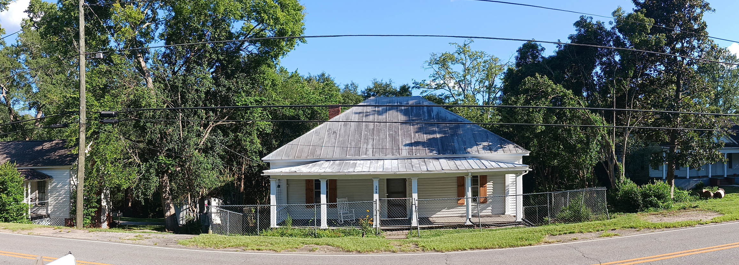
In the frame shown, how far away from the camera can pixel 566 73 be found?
106 feet

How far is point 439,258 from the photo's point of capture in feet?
36.7

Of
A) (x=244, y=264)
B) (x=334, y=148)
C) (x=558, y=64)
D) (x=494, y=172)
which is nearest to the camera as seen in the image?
(x=244, y=264)

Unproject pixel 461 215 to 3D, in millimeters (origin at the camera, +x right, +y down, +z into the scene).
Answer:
(4357, 3976, 20966)

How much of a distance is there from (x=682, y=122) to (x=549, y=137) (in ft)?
23.2

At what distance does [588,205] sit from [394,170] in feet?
25.1

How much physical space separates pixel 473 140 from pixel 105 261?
660 inches

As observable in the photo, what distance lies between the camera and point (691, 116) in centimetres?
2263

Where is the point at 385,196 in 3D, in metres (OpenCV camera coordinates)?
(0.77, 3.13, 21.34)

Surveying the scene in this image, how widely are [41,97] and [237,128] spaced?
22.7 m

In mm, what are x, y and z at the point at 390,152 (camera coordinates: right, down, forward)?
(1016, 1017, 21969)

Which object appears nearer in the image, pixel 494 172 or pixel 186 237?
pixel 186 237

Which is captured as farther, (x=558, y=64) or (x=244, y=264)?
(x=558, y=64)

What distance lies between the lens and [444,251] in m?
12.2

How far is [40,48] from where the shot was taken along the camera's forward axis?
38.7m

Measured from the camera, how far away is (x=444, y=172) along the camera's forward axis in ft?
60.3

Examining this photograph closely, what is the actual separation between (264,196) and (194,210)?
216 inches

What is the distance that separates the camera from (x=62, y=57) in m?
27.0

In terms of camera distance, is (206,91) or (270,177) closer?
(270,177)

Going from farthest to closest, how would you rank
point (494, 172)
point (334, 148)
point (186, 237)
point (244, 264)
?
point (334, 148) > point (494, 172) > point (186, 237) > point (244, 264)

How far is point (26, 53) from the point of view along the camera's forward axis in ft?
131

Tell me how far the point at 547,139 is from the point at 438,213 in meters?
7.02

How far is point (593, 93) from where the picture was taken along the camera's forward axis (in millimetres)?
31138
